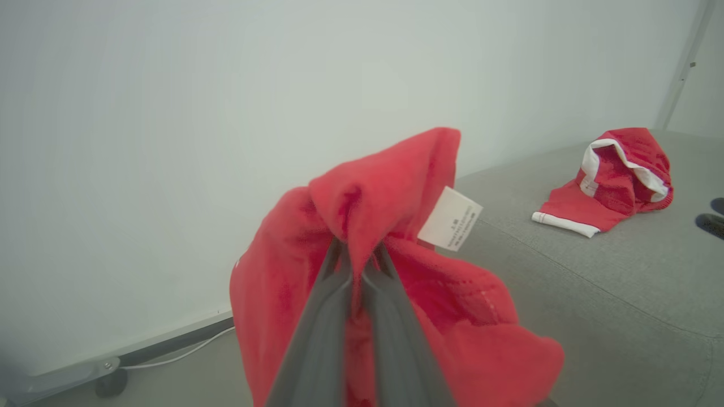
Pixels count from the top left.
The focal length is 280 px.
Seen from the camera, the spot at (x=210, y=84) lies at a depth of 50 cm.
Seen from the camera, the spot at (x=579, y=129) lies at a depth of 106 cm.
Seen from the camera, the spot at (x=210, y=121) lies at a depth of 52 cm.
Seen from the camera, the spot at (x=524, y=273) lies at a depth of 45 cm.
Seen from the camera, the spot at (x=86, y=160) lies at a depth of 46 cm.
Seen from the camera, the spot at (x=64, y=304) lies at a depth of 54 cm.
